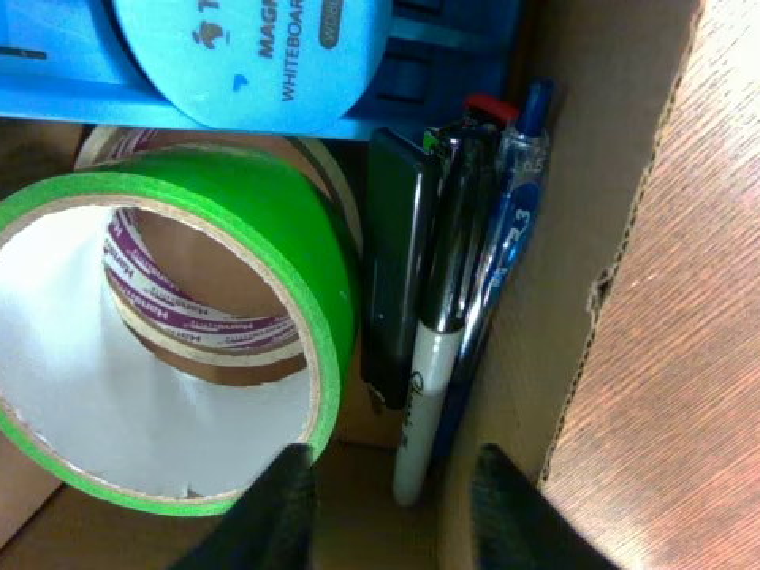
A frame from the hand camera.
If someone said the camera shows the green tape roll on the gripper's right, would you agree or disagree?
Disagree
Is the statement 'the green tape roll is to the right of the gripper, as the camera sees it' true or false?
False
